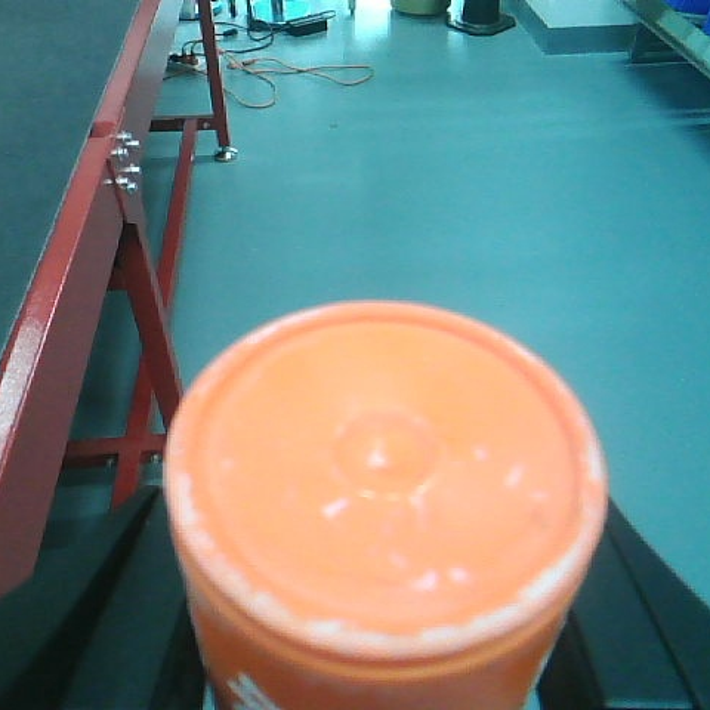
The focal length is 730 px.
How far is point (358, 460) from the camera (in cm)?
8.6
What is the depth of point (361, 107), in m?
2.616
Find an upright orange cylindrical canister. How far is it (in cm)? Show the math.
Pixel: (382, 481)
Opposite edges: (167, 505), (605, 505)
Size in pixels = 605 - 167 = 438 px
Real size ≈ 4.8 cm
Distance = focal length * real size / size in pixels = 730 * 4.8 / 438 = 8.0 cm
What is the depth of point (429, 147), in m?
2.374
